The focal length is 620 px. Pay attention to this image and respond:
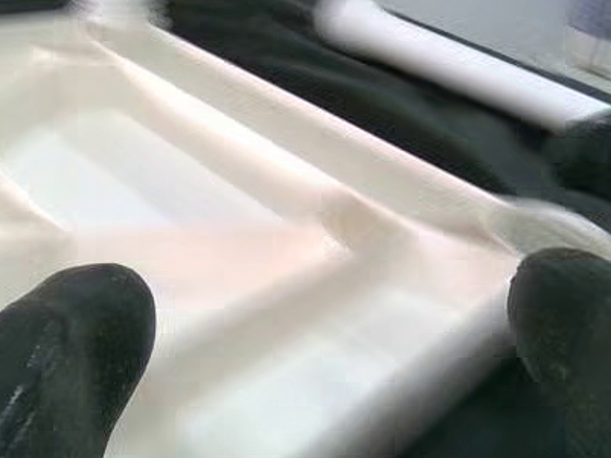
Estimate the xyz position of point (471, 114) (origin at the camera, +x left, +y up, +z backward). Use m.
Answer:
(-0.113, 0.078, -0.430)

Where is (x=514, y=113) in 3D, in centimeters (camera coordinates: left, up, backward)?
(-13.9, 7.7, -42.2)

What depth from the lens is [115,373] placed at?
87mm

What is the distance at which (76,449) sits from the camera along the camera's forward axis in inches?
2.90

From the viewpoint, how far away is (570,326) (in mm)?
89

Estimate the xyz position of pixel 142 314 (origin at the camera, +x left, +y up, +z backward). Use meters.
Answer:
(0.026, -0.014, -0.098)

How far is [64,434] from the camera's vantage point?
0.069 meters

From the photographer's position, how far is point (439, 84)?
0.447 metres

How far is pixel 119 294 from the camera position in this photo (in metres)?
0.090

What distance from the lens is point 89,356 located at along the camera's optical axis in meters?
0.076

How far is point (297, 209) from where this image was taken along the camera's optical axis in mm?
272

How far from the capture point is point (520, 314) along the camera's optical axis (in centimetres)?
10.3
